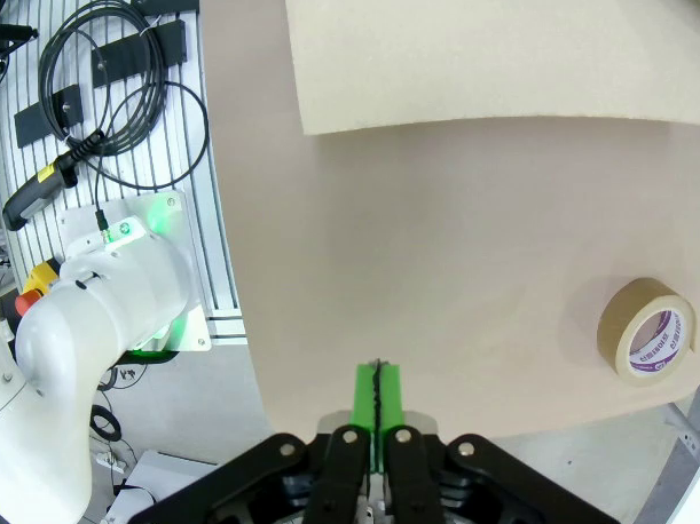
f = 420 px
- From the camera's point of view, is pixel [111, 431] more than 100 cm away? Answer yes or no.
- yes
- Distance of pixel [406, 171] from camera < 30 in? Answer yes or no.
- yes
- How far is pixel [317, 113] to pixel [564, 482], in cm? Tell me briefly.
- Measured point to point, pixel [317, 113] and pixel [564, 482] are 209.9 cm apart.
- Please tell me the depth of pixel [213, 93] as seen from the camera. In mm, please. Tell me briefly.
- Seen from the camera, pixel [213, 93] lies at a depth of 338 mm.
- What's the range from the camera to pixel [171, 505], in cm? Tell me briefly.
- Seen from the camera, pixel [171, 505] lies at a depth of 7.4 cm.
